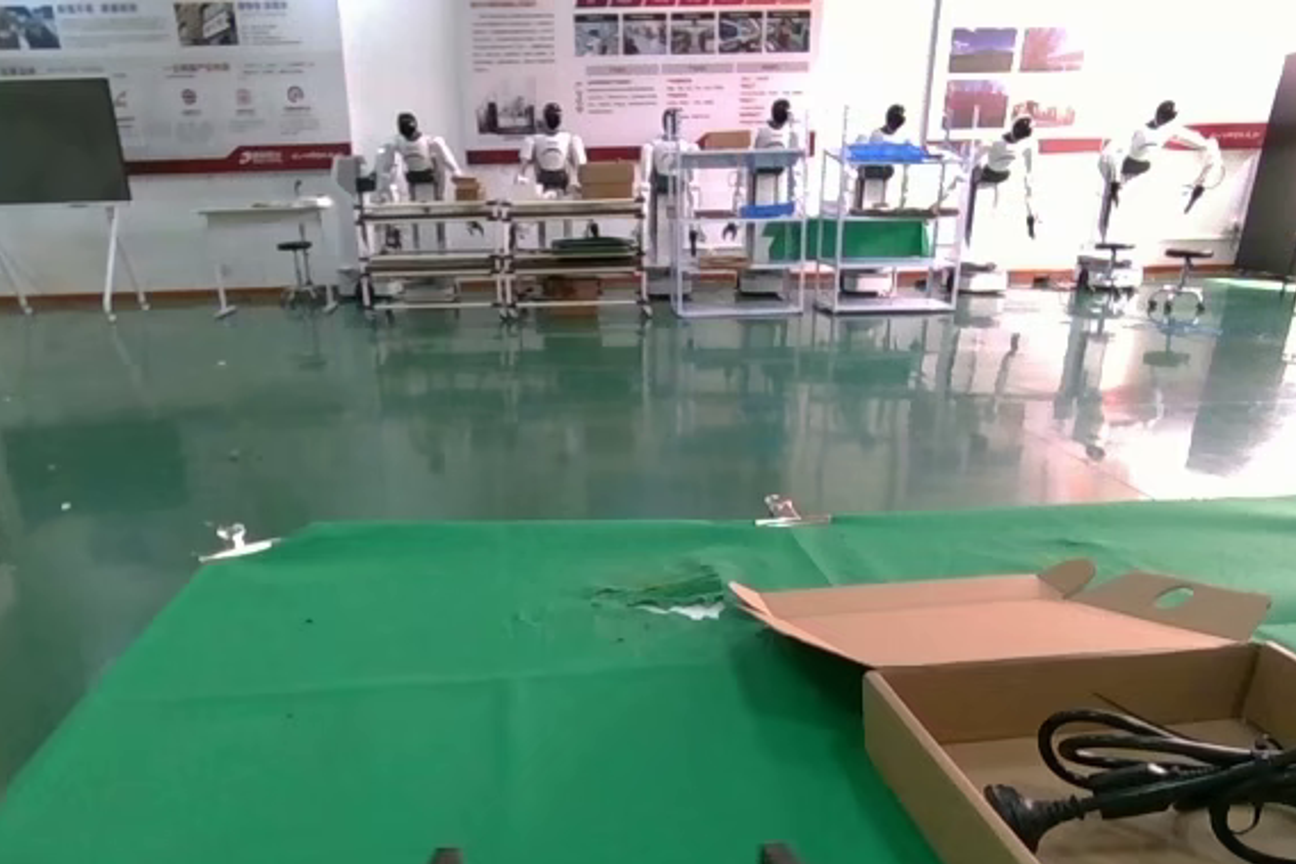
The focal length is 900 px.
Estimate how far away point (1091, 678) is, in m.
0.54
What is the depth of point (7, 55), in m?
5.36
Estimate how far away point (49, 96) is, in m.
5.10
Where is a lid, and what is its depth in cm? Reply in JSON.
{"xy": [1050, 614], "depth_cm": 67.1}
